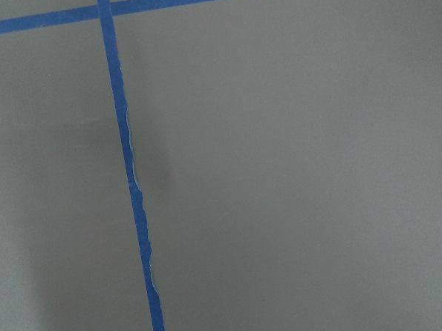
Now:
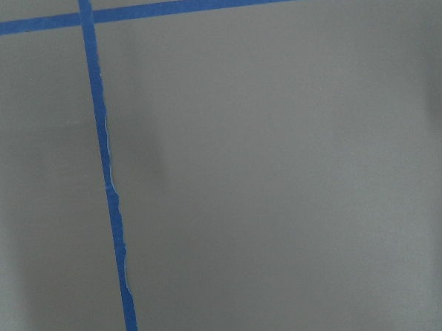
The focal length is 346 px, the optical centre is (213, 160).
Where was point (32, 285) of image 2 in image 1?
[56, 286]
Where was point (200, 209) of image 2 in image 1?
[226, 204]
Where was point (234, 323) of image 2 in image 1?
[263, 321]
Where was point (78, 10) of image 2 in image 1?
[96, 3]
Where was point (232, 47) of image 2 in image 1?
[256, 36]
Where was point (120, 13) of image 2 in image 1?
[139, 4]
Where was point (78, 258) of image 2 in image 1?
[102, 258]
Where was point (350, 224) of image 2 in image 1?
[382, 216]
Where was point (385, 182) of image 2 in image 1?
[417, 171]
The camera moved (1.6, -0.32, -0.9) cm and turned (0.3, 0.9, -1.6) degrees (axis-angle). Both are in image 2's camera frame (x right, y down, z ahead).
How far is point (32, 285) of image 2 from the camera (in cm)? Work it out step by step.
Same point in image 1: (56, 286)
Lens distortion: small
Corrected for the turn = (56, 286) rotated by (-0.3, -0.9, 1.6) degrees = (46, 284)
Parallax in x = 46 − 32 = 14 px
Pixels from centre = 46 − 213 = -167 px
Depth = (focal length × move right − pixels from centre × move ahead) ÷ parallax = (346 × 1.6 − (-167) × (-0.9)) ÷ 14 = (553.6 − 150.3) ÷ 14 = 403.3 ÷ 14 = 28.8 cm
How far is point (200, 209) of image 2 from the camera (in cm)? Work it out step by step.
Same point in image 1: (226, 204)
Lens distortion: small
Corrected for the turn = (226, 204) rotated by (-0.3, -0.9, 1.6) degrees = (219, 206)
Parallax in x = 219 − 200 = 19 px
Pixels from centre = 219 − 213 = 6 px
Depth = (focal length × move right − pixels from centre × move ahead) ÷ parallax = (346 × 1.6 − 6 × (-0.9)) ÷ 19 = (553.6 − (-5.4)) ÷ 19 = 559 ÷ 19 = 29.4 cm
